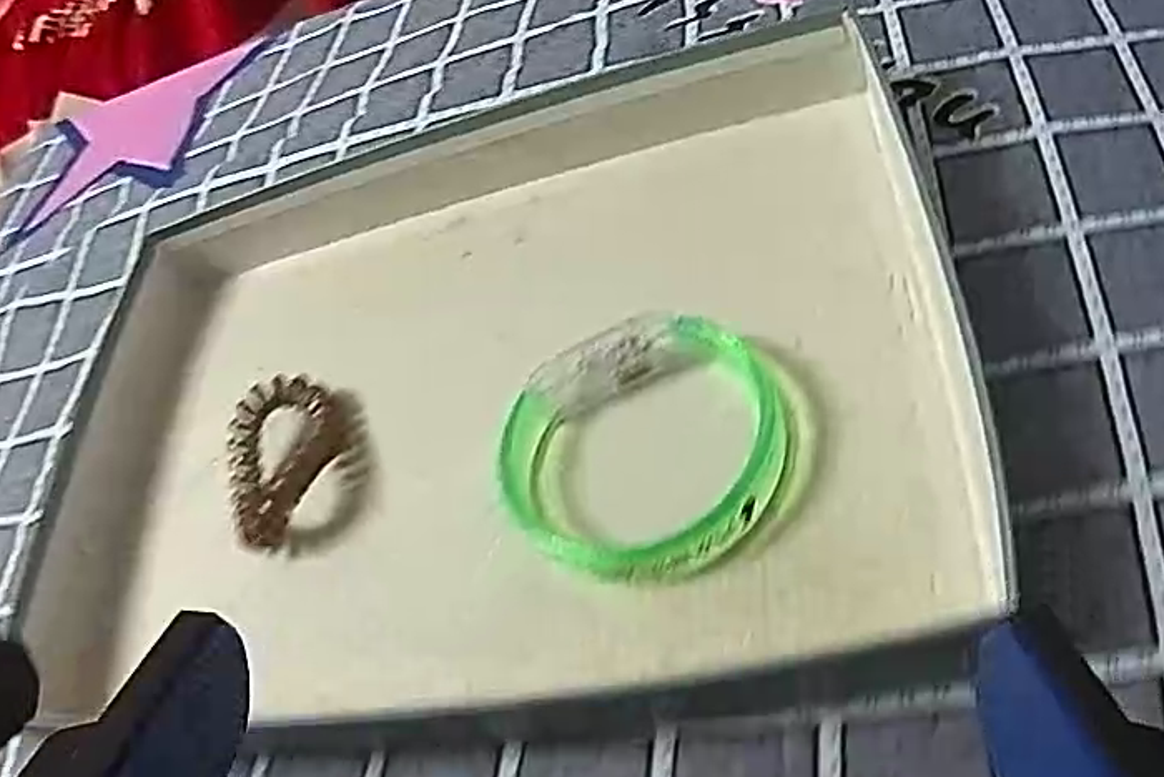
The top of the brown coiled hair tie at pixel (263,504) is 0.022 metres above the table.
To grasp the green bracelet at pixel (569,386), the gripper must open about 0.078 metres.
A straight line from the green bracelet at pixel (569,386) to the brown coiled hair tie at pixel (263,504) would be 0.100 metres long.
